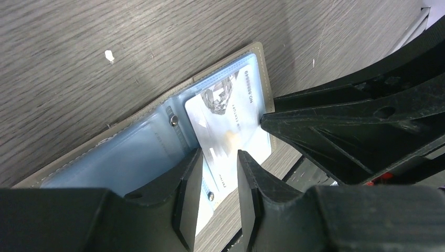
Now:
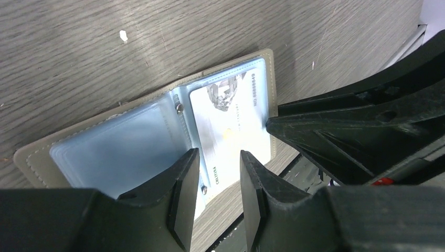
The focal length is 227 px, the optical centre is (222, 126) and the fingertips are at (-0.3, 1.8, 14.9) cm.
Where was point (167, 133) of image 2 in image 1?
[162, 150]
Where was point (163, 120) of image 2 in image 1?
[156, 137]
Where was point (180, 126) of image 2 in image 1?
[176, 138]
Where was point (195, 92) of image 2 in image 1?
[189, 101]
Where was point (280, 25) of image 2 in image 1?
[277, 25]
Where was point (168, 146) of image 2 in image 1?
[164, 162]
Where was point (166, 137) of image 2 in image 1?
[161, 154]
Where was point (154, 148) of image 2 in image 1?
[148, 168]
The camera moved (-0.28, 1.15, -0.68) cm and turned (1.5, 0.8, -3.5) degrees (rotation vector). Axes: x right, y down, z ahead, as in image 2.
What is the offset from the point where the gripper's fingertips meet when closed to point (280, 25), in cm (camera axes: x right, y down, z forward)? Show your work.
Match in image 1: (277, 25)
Lens distortion: small
Corrected for the turn = (277, 25) rotated by (-1.5, -0.8, 3.5) degrees = (279, 36)
Parallax in y = 36 - 25 = 11 px
Pixels from centre = 36 - 126 = -90 px
Depth = (focal length * move down - pixels from centre * move ahead) / parallax = (227 * 1.15 - (-90) * (-0.68)) / 11 = (261.05 - 61.2) / 11 = 199.85 / 11 = 18.2 cm
Right of the camera = (x - centre x) * depth / focal length = (280 - 222) * 18.2 / 227 = 4.7 cm
Down from the camera = (y - centre y) * depth / focal length = (25 - 126) * 18.2 / 227 = -8.1 cm
Offset = (right, down, depth) - fingertips = (4.7, -8.1, 18.2) - (-0.3, 1.8, 14.9) = (5.0, -9.9, 3.3) cm
If I closed now, would that point be between the fingertips? no
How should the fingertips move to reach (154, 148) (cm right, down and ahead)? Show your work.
Match in image 1: (148, 168)
Lens distortion: small
Corrected for the turn = (148, 168) rotated by (-1.5, -0.8, 3.5) degrees = (141, 170)
Parallax in y = 170 - 148 = 22 px
Pixels from centre = 170 - 126 = 44 px
Depth = (focal length * move down - pixels from centre * move ahead) / parallax = (227 * 1.15 - 44 * (-0.68)) / 22 = (261.05 - (-29.92)) / 22 = 290.97 / 22 = 13.2 cm
Right of the camera = (x - centre x) * depth / focal length = (154 - 222) * 13.2 / 227 = -4.0 cm
Down from the camera = (y - centre y) * depth / focal length = (148 - 126) * 13.2 / 227 = 1.3 cm
Offset = (right, down, depth) - fingertips = (-4.0, 1.3, 13.2) - (-0.3, 1.8, 14.9) = (-3.7, -0.5, -1.7) cm
If I closed now, would that point be between the fingertips? maybe
